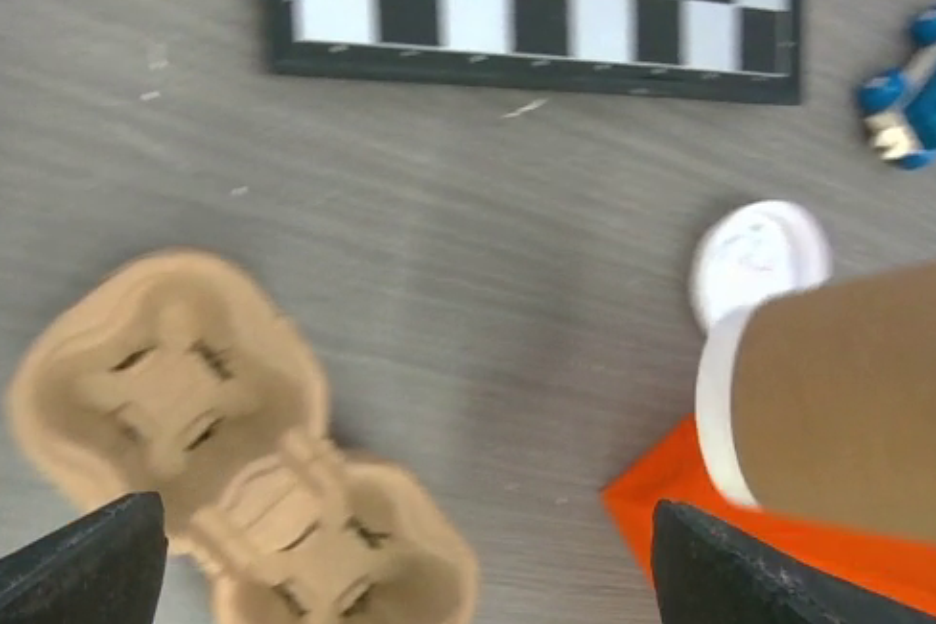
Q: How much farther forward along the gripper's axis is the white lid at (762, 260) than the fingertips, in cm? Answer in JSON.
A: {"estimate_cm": 31.1}
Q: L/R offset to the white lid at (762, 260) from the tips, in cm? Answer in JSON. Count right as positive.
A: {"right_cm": 21.0}
